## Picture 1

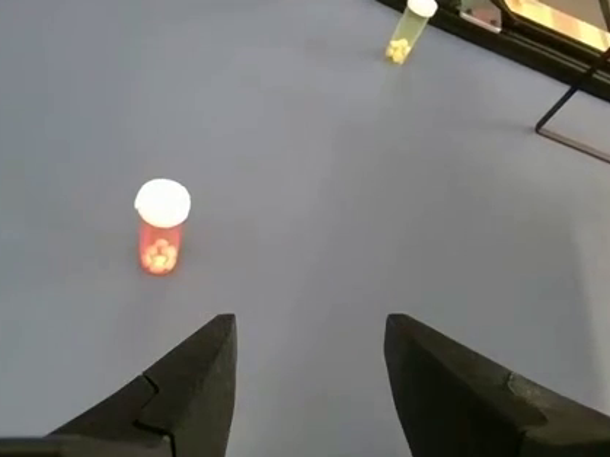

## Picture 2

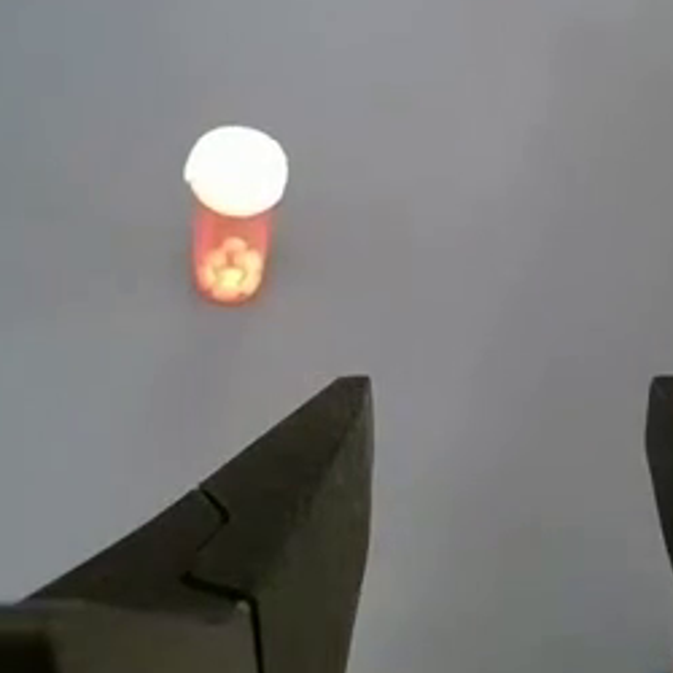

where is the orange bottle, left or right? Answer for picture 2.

left

